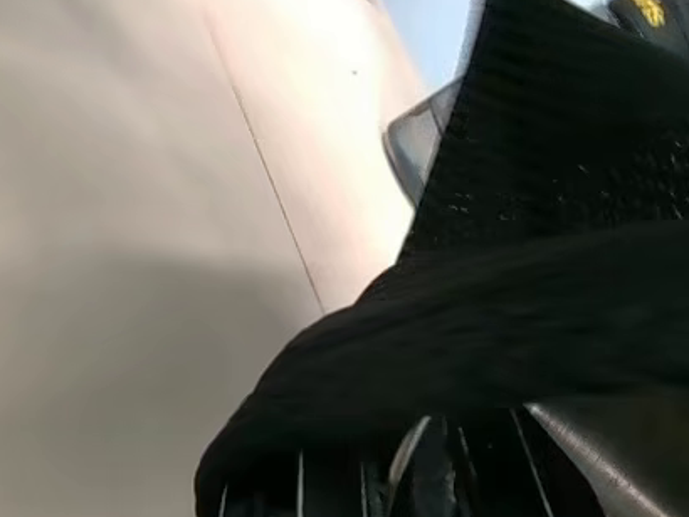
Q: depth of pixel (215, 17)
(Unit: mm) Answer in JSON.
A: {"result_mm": 290}
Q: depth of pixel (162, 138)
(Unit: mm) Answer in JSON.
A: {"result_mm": 199}
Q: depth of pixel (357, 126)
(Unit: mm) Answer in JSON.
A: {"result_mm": 399}
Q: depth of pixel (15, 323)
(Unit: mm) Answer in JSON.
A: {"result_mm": 121}
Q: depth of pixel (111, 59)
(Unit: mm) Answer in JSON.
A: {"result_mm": 196}
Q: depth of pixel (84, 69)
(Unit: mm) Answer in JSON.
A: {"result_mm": 182}
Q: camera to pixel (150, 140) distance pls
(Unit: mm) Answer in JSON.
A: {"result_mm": 193}
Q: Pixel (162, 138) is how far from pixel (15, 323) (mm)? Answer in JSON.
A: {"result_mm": 92}
